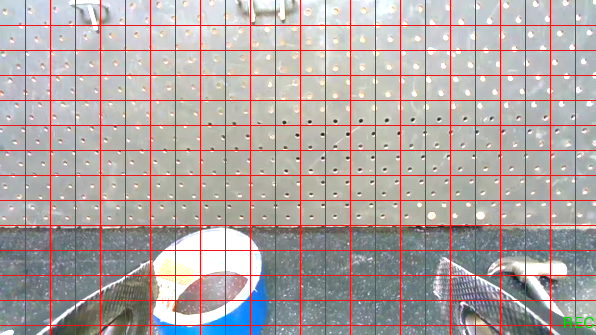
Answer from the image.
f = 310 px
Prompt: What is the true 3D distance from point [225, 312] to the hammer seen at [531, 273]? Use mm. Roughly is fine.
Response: about 255 mm

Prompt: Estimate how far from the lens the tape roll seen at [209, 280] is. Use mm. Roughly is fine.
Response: about 278 mm

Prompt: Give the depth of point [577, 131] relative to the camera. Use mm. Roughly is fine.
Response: about 285 mm

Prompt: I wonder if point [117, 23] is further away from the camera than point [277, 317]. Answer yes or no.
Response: yes

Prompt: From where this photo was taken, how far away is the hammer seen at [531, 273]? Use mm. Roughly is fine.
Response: about 259 mm

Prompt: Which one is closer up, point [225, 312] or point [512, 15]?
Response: point [225, 312]

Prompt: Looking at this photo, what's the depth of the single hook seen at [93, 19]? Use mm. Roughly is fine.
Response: about 288 mm

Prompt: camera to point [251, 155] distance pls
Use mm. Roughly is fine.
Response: about 316 mm

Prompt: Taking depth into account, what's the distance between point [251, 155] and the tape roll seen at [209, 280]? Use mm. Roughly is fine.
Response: about 127 mm

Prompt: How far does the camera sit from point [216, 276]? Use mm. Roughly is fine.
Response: about 281 mm

